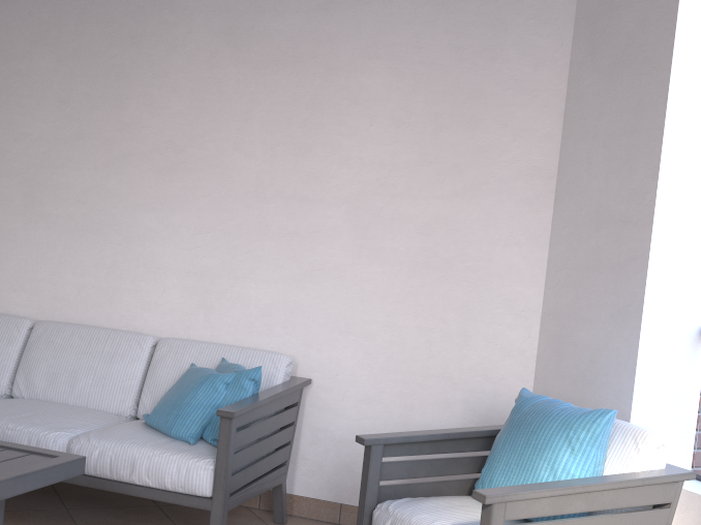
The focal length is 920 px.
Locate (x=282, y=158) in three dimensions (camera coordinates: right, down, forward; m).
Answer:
(-0.31, -0.48, 4.29)

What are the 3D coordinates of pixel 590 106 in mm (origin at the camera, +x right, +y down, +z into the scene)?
(983, -635, 3745)

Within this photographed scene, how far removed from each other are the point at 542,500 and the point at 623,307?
3.70 feet

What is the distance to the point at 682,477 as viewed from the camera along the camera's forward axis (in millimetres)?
2819

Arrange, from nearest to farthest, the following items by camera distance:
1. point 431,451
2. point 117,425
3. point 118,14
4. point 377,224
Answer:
1. point 431,451
2. point 117,425
3. point 377,224
4. point 118,14

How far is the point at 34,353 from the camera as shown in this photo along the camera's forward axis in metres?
4.37

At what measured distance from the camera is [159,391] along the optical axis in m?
4.12

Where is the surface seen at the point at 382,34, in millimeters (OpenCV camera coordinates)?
(143, -1023, 4159)

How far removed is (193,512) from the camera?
4.13 meters

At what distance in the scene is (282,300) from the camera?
427 centimetres

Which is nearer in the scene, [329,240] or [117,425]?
[117,425]

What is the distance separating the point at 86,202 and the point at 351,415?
67.5 inches

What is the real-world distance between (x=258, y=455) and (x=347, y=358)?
0.67 m

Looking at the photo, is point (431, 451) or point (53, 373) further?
point (53, 373)

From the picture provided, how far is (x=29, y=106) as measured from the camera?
473 centimetres

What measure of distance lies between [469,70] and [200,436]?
1939 millimetres

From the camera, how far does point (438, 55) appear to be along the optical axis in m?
4.08

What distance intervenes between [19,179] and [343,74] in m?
1.79

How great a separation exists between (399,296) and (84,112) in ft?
6.11

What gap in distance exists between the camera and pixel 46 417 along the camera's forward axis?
12.7 feet

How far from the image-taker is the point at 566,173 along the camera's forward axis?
384 cm

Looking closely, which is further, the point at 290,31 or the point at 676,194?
the point at 290,31

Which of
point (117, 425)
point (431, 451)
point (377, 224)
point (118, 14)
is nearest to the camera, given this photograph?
point (431, 451)
